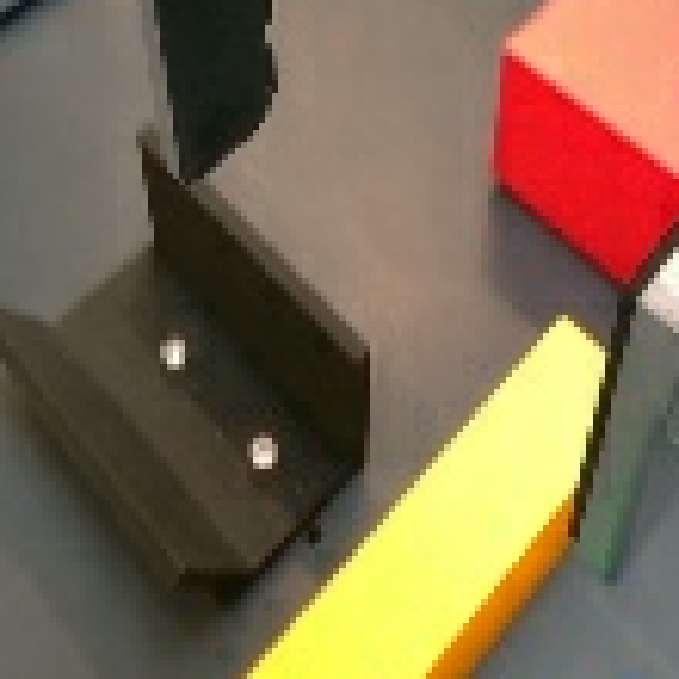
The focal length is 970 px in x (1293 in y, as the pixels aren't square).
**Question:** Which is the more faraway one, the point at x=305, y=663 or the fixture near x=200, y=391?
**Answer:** the fixture near x=200, y=391

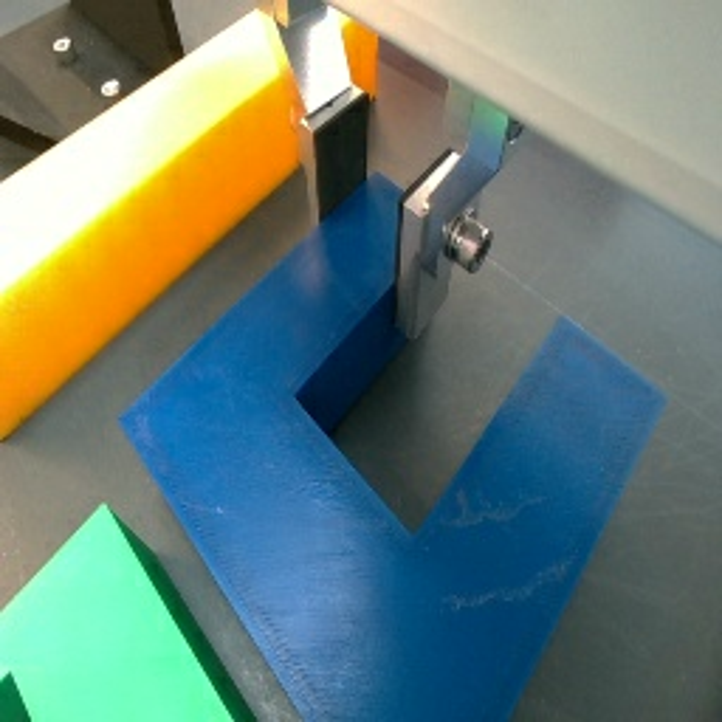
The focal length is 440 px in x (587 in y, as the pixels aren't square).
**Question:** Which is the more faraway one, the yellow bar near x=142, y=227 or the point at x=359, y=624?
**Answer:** the yellow bar near x=142, y=227

